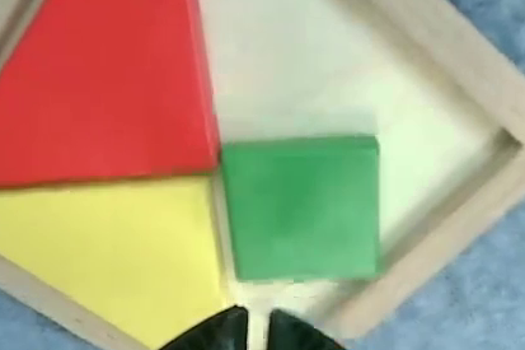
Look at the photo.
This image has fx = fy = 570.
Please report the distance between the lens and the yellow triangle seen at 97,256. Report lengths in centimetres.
14.1 cm
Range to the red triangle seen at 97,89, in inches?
4.8 in
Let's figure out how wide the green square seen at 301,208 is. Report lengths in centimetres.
3.5 cm
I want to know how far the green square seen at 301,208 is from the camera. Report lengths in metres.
0.132 m
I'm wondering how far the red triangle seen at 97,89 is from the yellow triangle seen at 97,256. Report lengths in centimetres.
4.2 cm
